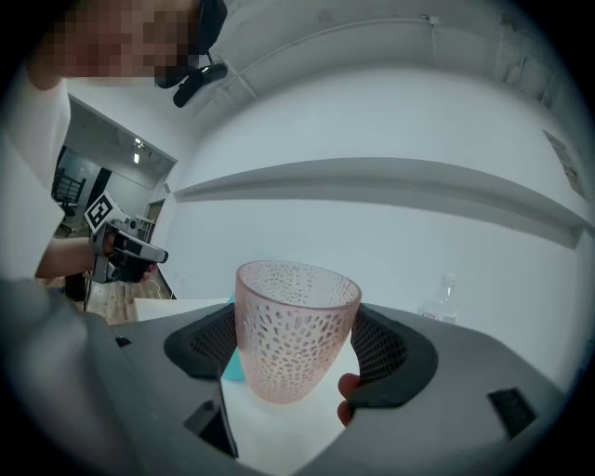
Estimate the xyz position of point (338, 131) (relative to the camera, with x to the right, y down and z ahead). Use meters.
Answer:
(0.258, -0.617, 0.693)

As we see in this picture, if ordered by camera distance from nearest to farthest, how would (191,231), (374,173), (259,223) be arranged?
(374,173)
(259,223)
(191,231)

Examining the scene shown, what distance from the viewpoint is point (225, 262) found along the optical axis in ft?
3.518

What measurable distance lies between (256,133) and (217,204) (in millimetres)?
847

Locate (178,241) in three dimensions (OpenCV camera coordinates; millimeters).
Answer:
(-1746, 78, 1751)

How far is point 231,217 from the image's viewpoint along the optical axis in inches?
47.18

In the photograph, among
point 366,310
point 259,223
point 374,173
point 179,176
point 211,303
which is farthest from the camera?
point 179,176

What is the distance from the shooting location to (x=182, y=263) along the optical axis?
149.9cm

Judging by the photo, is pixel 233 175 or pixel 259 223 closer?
pixel 259 223

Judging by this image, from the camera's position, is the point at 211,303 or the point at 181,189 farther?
the point at 181,189

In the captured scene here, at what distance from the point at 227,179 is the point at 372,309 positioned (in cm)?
148.9

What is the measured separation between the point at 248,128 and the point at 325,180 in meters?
1.177

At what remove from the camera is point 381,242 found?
0.595 meters

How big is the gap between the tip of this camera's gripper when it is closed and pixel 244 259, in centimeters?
95.1

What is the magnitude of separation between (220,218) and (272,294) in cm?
140.2

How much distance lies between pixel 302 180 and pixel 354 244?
1.813ft

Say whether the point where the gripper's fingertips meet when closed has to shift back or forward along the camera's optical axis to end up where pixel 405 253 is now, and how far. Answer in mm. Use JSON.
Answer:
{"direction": "forward", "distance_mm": 423}

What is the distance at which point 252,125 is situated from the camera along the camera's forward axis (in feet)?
4.131

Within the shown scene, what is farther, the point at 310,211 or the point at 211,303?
the point at 310,211

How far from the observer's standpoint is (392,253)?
55.8 cm

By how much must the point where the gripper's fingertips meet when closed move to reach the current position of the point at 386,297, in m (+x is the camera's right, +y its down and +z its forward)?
(0.406, 0.214, 0.415)

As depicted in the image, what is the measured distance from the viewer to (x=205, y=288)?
1.123 meters

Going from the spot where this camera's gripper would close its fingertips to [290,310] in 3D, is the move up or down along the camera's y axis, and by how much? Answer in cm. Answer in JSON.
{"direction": "up", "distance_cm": 2.2}

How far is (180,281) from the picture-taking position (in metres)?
1.427

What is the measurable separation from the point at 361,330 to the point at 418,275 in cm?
65.0

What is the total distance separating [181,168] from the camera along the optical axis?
7.529 feet

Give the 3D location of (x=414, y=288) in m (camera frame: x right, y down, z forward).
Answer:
(0.511, 0.226, 0.473)
